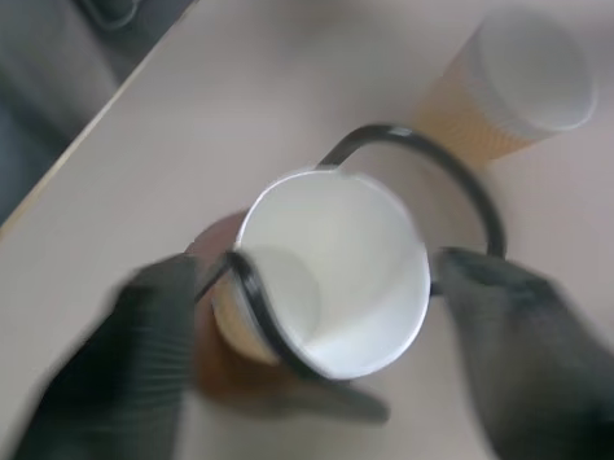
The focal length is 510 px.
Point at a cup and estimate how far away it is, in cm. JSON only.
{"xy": [505, 92], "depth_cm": 24.5}
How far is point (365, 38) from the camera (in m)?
0.331
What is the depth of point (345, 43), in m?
0.326
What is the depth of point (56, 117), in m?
0.430
